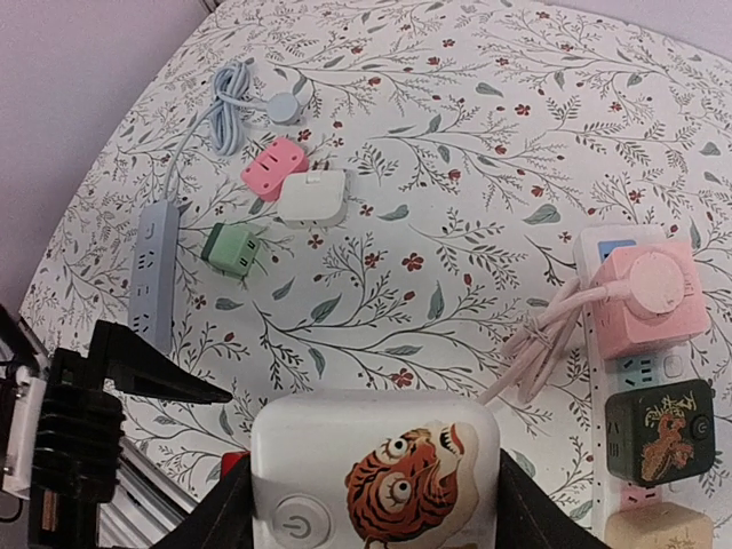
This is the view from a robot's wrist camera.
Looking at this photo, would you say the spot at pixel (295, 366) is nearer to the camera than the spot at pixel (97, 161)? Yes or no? Yes
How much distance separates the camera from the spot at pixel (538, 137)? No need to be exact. 34 centimetres
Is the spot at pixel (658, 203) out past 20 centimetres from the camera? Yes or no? Yes
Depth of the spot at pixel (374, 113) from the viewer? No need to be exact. 40 centimetres
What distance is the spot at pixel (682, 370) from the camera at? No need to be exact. 21 centimetres
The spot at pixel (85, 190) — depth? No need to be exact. 50 centimetres
